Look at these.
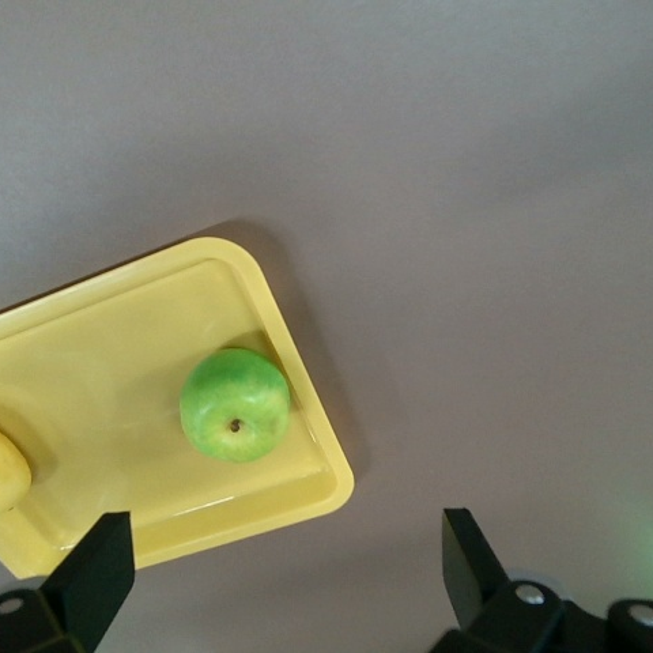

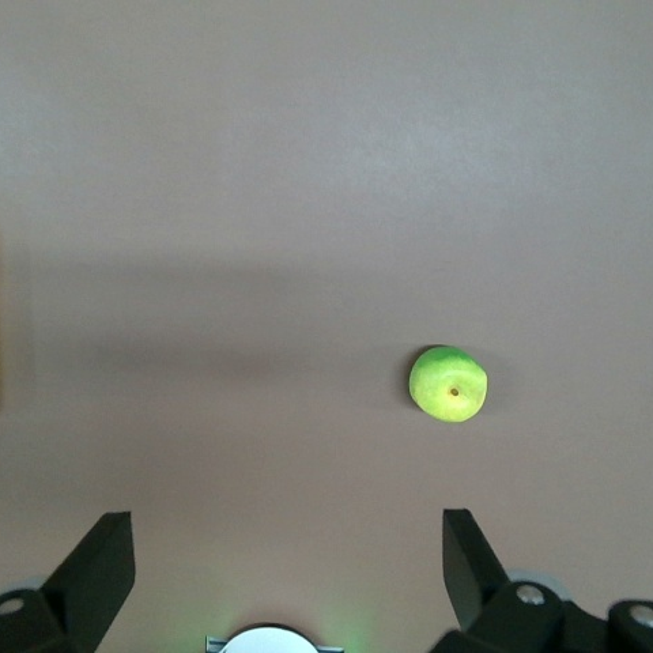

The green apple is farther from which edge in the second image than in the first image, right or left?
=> left
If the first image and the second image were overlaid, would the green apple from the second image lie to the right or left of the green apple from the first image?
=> right
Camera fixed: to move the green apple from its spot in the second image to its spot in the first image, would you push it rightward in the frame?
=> no
